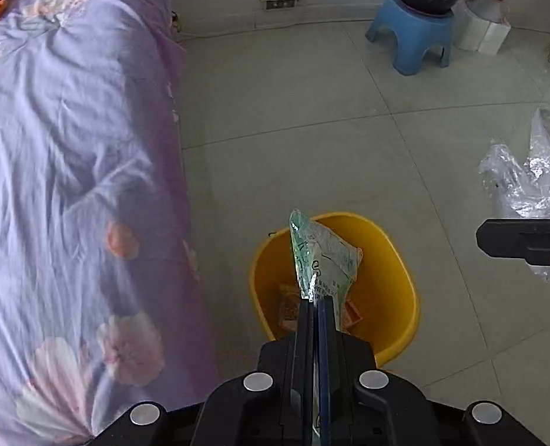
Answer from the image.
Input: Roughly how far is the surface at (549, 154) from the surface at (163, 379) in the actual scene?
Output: Best guess: 36.9 cm.
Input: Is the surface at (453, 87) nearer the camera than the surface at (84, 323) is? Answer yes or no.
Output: No.
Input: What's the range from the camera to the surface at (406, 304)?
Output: That's 47.6 cm.
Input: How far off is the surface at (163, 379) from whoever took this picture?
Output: The camera is 33.4 cm from the surface at (163, 379).
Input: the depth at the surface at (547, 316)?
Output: Looks like 78.4 cm.
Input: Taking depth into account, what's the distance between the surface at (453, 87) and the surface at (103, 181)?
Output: Just about 119.3 cm.
